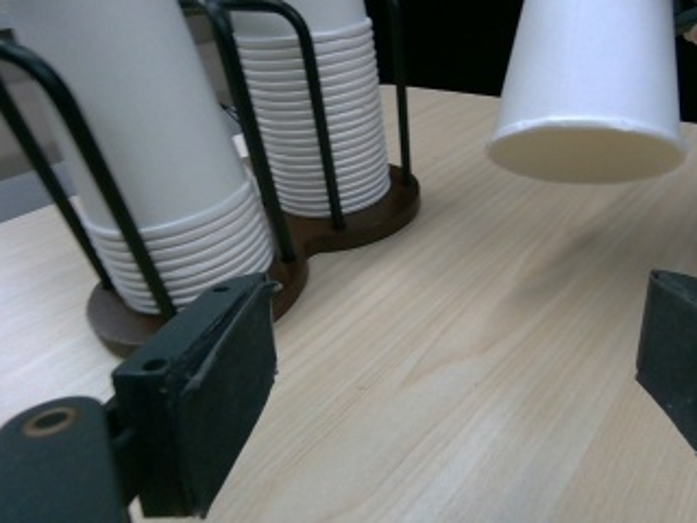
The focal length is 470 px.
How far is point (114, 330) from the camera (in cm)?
21.0
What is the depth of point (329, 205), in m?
0.262
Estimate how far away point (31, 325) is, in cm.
23.6
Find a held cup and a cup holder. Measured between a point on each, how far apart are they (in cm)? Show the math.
Held cup: pixel (591, 88), depth ≈ 16.4 cm
Cup holder: pixel (340, 223), depth ≈ 26.7 cm
Gap in the image plane ≈ 11.1 cm
Depth gap = 26.7 - 16.4 = 10.3 cm
Total distance = √(gap in the image plane² + depth gap²) = √(11.1² + 10.3²) = 15.1 cm
